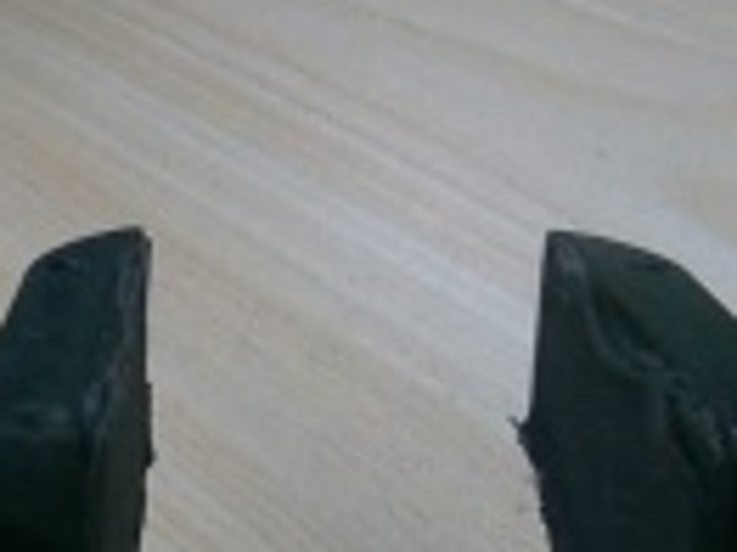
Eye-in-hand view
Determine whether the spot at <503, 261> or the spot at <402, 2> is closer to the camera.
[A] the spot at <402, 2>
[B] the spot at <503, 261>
[B]
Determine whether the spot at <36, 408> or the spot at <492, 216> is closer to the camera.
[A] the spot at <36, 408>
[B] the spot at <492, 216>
[A]
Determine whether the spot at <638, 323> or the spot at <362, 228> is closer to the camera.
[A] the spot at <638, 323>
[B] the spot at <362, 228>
[A]
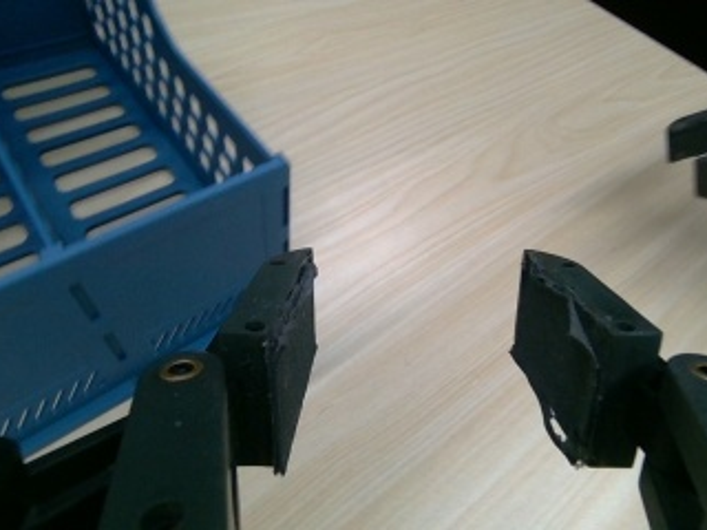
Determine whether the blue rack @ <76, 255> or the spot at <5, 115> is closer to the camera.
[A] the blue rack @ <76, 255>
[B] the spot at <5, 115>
[A]
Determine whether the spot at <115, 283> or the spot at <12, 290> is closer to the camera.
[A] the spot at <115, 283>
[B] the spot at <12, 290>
[B]
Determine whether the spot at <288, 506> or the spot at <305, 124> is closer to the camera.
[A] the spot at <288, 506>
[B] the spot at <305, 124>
[A]
